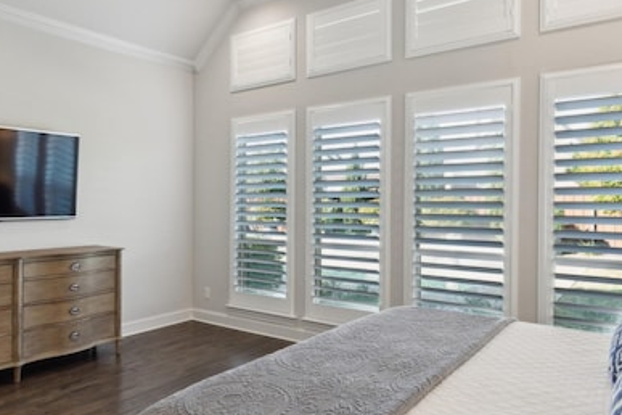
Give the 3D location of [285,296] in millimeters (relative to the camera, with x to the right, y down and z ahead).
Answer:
(-240, 837, 4533)

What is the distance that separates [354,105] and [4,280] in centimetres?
296

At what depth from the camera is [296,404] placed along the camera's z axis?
4.65ft

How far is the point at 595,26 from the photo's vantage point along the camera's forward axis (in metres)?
3.06

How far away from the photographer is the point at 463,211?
3.54 m

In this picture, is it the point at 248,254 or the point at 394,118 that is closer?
the point at 394,118

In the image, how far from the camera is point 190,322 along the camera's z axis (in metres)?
5.21

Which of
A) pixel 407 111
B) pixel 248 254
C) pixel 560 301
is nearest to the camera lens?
pixel 560 301

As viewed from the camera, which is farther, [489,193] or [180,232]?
[180,232]

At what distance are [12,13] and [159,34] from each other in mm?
1277

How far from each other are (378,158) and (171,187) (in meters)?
2.37

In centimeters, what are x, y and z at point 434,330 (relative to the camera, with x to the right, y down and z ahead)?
(58, 58, 227)

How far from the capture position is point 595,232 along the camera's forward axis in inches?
120

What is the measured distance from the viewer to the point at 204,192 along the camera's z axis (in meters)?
5.24

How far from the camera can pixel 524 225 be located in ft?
10.8

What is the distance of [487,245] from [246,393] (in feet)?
8.12

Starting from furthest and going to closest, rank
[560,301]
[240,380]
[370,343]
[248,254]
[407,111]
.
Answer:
[248,254] → [407,111] → [560,301] → [370,343] → [240,380]

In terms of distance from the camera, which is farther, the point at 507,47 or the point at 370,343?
the point at 507,47

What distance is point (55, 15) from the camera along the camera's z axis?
407 cm

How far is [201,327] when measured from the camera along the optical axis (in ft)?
16.4

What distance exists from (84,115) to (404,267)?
10.3 ft

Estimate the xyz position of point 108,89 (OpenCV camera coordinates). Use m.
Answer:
(-1.92, -1.12, 4.57)

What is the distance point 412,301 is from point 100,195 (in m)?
2.99
